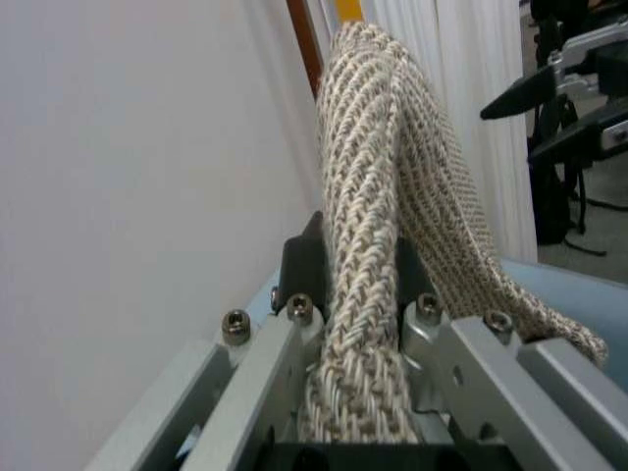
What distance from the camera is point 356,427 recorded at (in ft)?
0.294

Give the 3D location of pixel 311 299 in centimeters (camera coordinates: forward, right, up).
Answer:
(10.5, 0.0, -1.5)

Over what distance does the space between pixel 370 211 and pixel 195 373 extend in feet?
0.222

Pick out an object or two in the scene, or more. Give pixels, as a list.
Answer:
- tweed jacket (369, 177)

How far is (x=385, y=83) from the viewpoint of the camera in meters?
0.132

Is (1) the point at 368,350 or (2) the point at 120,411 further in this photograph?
(2) the point at 120,411

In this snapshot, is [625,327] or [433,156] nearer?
[433,156]

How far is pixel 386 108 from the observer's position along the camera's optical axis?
12.8cm

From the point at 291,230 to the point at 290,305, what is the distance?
0.721 m

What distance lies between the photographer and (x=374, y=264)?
106 millimetres

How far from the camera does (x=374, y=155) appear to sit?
119 mm

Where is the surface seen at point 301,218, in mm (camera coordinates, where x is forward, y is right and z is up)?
(852, -25, 39)

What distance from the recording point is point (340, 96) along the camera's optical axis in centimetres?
13.3

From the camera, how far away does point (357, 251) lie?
0.355 ft

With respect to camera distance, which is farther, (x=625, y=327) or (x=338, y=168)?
(x=625, y=327)

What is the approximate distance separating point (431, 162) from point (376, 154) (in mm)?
44

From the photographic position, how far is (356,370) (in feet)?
0.310

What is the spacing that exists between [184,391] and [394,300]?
66mm
